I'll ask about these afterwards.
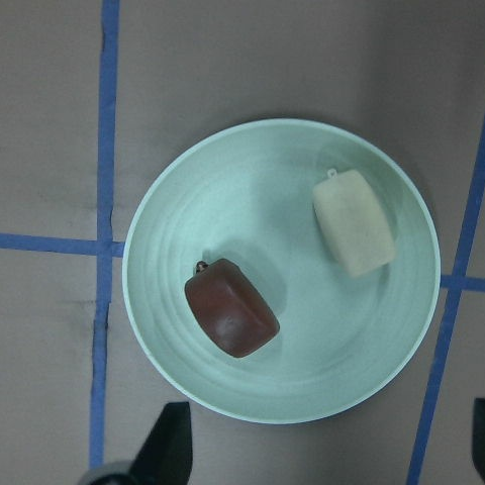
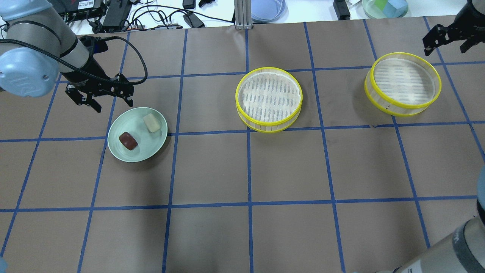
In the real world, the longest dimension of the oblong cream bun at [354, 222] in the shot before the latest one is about 69 millimetres.
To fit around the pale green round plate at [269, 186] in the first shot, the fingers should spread 199 millimetres.
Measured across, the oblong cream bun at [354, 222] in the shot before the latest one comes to 40 millimetres.
